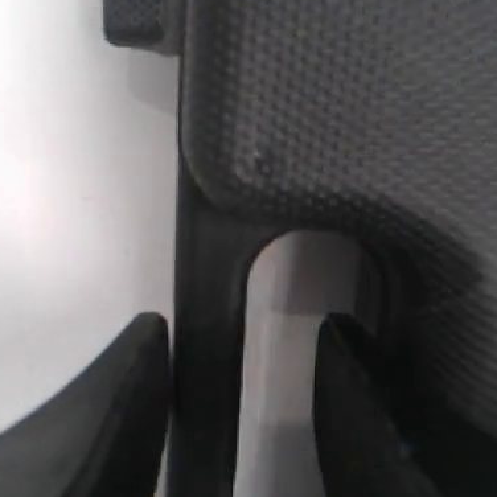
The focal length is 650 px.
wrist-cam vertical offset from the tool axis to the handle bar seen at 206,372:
Up: 0.8 centimetres.
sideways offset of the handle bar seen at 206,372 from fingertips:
Left: 0.7 centimetres.
